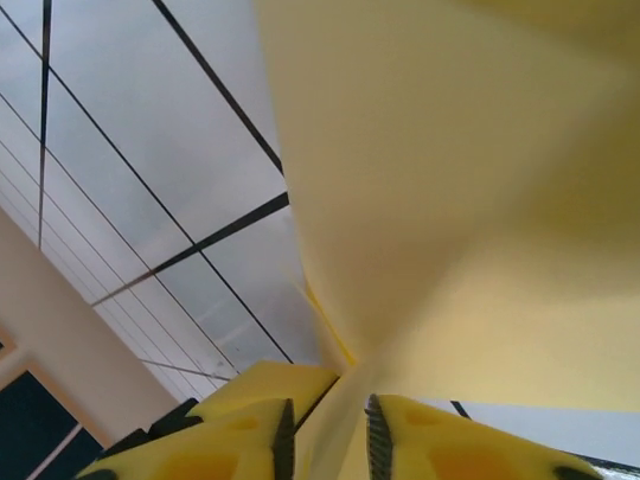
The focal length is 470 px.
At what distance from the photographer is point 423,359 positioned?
0.143 metres

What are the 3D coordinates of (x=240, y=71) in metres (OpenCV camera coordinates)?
(-0.020, -0.042, 0.117)

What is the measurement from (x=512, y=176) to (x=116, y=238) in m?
0.280

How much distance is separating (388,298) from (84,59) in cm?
13.8

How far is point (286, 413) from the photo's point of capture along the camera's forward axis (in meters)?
0.081

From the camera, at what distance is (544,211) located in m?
0.085

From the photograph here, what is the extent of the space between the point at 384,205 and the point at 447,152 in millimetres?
25

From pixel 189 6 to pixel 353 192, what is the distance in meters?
0.061

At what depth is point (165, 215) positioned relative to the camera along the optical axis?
21.7 centimetres

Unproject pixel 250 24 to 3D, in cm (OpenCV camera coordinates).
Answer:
(-1.5, -4.8, 10.4)

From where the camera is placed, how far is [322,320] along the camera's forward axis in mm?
175

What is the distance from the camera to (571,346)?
0.332 feet

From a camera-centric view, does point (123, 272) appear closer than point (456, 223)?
No

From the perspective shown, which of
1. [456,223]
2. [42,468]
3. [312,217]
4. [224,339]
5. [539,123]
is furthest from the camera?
[42,468]

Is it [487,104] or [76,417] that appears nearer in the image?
[487,104]

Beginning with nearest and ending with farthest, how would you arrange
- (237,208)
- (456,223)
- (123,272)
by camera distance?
1. (456,223)
2. (237,208)
3. (123,272)

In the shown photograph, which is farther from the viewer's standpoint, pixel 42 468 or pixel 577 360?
pixel 42 468

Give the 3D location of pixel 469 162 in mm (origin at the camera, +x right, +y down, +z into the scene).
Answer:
(29, -15, 89)

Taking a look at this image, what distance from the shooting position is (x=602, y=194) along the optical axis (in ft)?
0.251

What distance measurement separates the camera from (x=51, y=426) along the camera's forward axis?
63.1 cm

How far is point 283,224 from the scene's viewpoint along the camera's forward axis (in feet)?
0.494

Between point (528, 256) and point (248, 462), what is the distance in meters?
0.066

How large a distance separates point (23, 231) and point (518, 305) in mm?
690
